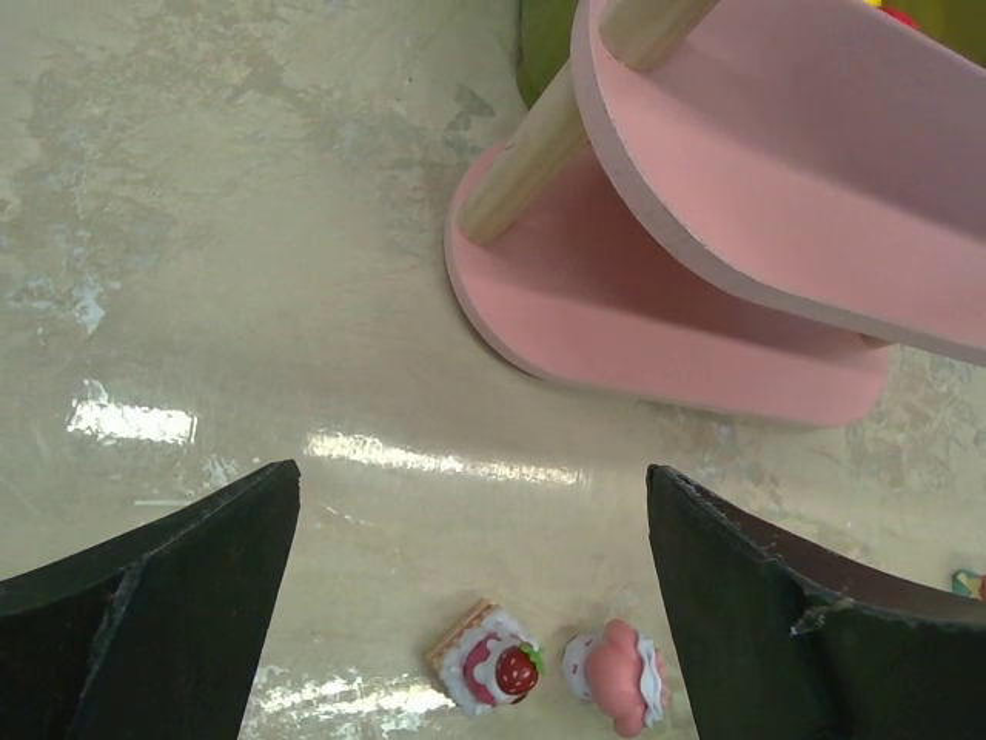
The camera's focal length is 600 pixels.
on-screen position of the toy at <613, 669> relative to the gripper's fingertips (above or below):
below
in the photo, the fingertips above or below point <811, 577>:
above
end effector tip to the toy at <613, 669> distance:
23.3 centimetres
